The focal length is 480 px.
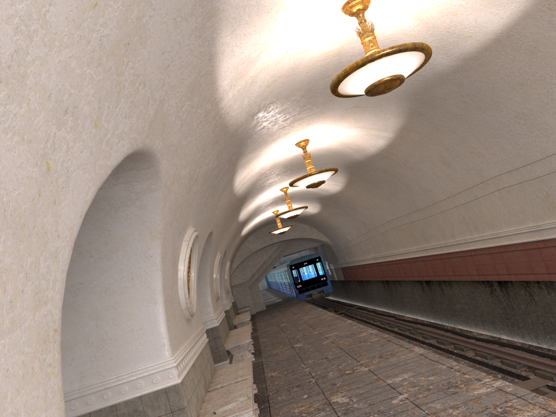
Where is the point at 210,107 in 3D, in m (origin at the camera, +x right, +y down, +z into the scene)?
(-0.65, -0.97, 4.63)

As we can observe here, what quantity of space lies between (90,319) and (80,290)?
0.31 meters

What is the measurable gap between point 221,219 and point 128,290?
558 cm

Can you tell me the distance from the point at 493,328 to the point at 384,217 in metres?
4.84

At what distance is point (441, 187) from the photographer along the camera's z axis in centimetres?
1002

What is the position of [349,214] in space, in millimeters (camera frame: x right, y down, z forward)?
(2544, 202, 17029)

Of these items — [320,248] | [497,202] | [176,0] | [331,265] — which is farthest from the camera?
[320,248]

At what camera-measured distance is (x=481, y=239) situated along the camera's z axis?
9520 millimetres

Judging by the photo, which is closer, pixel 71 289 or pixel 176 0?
pixel 176 0

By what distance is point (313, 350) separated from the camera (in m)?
9.73

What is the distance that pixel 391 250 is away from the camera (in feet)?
50.6

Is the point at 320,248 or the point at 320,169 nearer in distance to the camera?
the point at 320,169

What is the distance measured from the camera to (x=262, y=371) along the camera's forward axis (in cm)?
918

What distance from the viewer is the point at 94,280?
15.3 ft

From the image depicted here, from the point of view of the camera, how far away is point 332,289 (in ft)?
90.7

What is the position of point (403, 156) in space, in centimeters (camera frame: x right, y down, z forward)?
(260, -108, 1000)

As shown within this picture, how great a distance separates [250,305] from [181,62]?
72.9ft

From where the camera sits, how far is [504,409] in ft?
13.9

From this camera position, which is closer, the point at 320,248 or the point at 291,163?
the point at 291,163

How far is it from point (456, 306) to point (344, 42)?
28.2 feet

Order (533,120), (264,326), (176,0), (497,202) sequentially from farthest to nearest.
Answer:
1. (264,326)
2. (497,202)
3. (533,120)
4. (176,0)

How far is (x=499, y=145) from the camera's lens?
7444 mm

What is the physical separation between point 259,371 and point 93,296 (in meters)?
5.35
